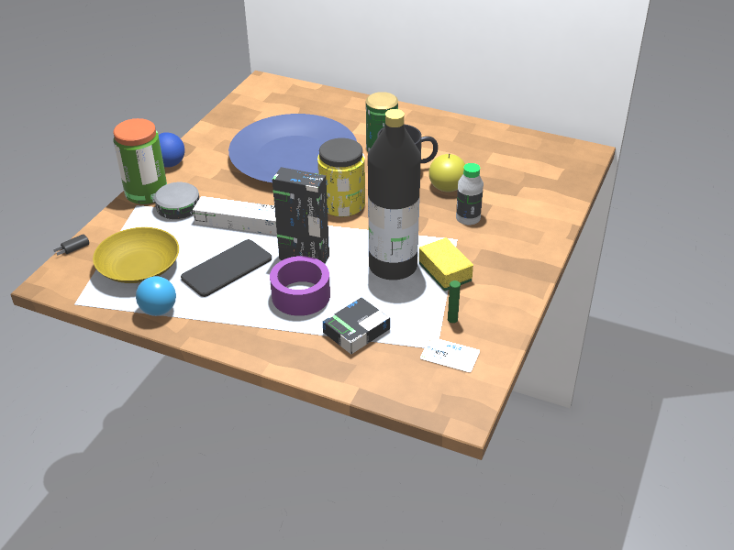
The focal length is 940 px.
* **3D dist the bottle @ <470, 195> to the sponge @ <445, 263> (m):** 0.17
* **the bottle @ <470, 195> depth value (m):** 1.75
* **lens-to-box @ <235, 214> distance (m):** 1.76
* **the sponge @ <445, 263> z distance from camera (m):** 1.64
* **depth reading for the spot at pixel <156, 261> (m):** 1.71
